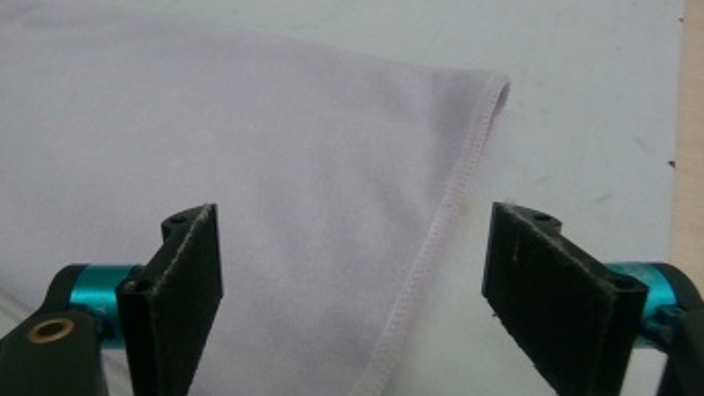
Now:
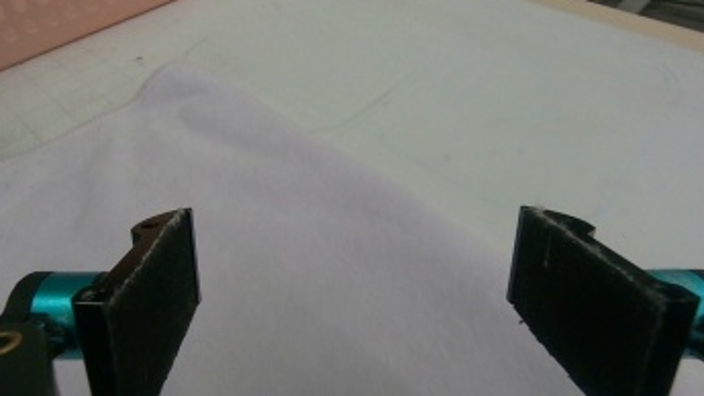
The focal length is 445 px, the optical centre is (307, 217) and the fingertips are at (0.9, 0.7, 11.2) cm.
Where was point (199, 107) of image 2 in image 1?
[38, 15]
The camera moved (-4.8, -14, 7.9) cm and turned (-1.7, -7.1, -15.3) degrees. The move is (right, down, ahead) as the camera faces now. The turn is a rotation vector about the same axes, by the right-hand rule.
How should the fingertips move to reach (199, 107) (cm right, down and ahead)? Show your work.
Match in image 1: (38, 15)
Lens distortion: small
With the camera's turn undone = (38, 15) rotated by (1.7, 7.1, 15.3) degrees = (165, -44)
Disparity in y = -44 - 107 = -151 px
Pixels from centre = -44 - 217 = -261 px
Depth = (focal length * move down - pixels from centre * move ahead) / disparity = (445 * (-14) - (-261) * 7.9) / (-151) = (-6230 - (-2061.9)) / (-151) = -4168.1 / (-151) = 27.6 cm
Right of the camera = (x - centre x) * depth / focal length = (199 - 307) * 27.6 / 445 = -6.7 cm
Down from the camera = (y - centre y) * depth / focal length = (107 - 217) * 27.6 / 445 = -6.8 cm
Offset = (right, down, depth) - fingertips = (-6.7, -6.8, 27.6) - (0.9, 0.7, 11.2) = (-7.6, -7.5, 16.4) cm
Between the fingers? no
